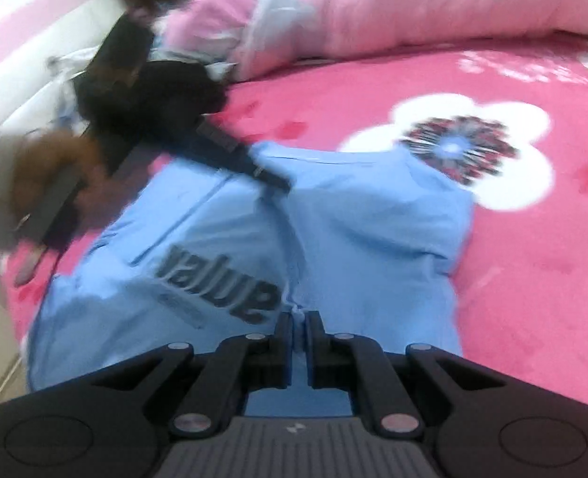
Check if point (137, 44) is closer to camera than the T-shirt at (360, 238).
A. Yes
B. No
A
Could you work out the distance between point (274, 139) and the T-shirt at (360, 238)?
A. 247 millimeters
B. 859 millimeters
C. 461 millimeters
A
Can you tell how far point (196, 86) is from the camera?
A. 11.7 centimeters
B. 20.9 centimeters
B
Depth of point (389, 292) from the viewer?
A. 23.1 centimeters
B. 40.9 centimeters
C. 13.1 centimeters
A
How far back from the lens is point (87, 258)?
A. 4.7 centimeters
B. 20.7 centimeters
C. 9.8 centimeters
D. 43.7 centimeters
D
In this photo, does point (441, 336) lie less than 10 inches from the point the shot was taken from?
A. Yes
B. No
A
